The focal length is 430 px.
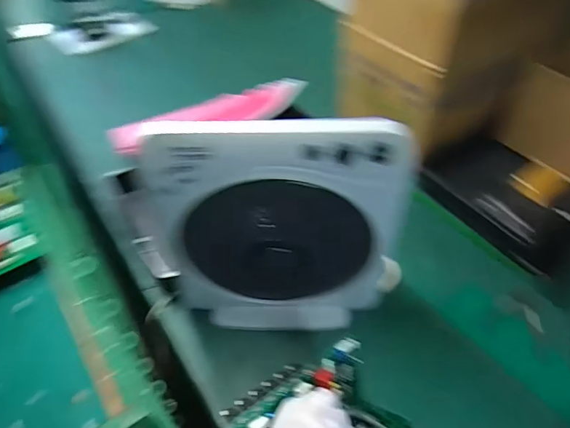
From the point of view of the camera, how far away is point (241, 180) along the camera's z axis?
0.584 m

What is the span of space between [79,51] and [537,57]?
143.3cm

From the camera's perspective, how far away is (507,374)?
2.481 ft

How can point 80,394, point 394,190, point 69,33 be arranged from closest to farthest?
point 80,394 → point 394,190 → point 69,33

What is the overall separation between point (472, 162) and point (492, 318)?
0.411 metres

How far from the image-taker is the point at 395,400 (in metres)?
0.806

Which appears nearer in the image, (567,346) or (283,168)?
(283,168)

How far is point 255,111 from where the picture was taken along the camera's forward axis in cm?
109.4

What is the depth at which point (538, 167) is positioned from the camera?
1.050 metres

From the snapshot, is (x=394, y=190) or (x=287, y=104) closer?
(x=394, y=190)

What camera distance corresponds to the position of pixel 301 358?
750 mm

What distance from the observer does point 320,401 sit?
1.650 ft

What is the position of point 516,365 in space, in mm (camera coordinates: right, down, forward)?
(415, 272, 764)

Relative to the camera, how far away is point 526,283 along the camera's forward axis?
0.846 m

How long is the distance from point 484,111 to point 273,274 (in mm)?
706

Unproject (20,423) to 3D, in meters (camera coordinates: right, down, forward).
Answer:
(-0.301, 0.238, 0.483)

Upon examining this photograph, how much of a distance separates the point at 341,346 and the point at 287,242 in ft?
0.557

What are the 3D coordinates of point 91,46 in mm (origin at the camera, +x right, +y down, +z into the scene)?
(-703, -607, 1545)

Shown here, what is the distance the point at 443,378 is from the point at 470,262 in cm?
24.2

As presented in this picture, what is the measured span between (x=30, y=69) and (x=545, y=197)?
1586 mm

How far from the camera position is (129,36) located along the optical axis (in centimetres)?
161.3

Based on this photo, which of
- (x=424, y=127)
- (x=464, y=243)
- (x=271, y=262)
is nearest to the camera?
(x=271, y=262)

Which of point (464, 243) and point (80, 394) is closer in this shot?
point (80, 394)
